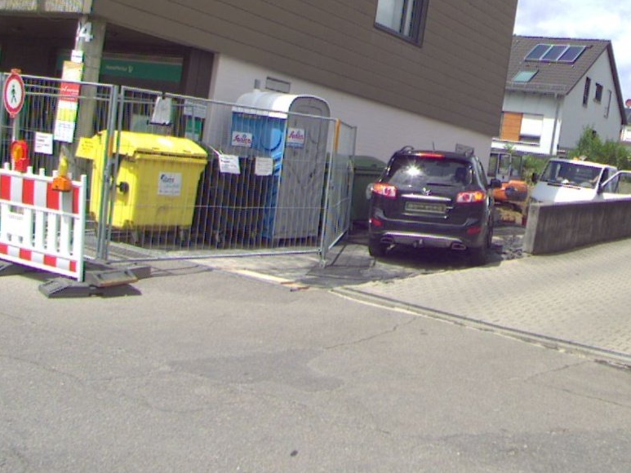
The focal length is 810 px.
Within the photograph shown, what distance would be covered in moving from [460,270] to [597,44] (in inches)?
1642

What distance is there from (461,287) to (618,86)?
46.3 metres

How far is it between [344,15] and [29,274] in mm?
8610

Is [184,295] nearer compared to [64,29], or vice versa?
[184,295]

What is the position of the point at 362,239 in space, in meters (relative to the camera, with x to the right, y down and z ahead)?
(0.89, 0.04, 15.14)

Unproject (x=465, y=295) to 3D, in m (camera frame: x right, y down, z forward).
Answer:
(1.82, 0.68, 9.65)

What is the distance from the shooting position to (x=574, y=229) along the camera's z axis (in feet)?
49.5

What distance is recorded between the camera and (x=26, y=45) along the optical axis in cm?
1565

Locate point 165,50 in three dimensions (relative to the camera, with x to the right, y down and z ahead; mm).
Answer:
(-2384, -2904, 13246)

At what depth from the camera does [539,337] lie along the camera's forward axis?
778 cm

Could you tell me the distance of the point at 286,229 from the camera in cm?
1301

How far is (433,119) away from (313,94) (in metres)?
4.59

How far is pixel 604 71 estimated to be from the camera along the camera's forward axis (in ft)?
162

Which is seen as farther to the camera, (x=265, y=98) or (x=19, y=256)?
(x=265, y=98)

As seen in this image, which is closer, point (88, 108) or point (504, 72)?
point (88, 108)

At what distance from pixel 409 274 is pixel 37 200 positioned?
15.9 feet

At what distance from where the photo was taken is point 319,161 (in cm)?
1342

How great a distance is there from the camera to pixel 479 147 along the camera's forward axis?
2094cm

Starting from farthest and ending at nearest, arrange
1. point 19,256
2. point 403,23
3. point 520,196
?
point 520,196 → point 403,23 → point 19,256

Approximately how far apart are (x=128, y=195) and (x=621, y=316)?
641 centimetres

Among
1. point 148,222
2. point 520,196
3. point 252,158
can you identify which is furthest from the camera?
point 520,196

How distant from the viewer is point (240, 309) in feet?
26.4

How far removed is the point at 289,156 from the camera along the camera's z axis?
1282cm
